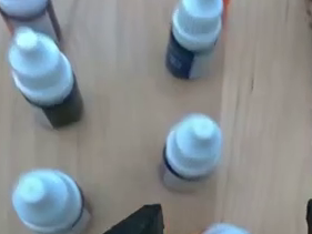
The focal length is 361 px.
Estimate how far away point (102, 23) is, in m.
0.155
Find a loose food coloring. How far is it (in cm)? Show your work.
Position in the image: (47, 76)
Endpoints: (18, 89), (69, 64)
Span in the image = sqrt((69 - 18)**2 + (89 - 64)**2) = 57 px
True span ~ 1.7 cm
Distance from the camera = focal length * true span / span in the image = 361 * 1.7 / 57 = 10.8 cm
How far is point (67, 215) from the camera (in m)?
0.098
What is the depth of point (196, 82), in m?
0.156
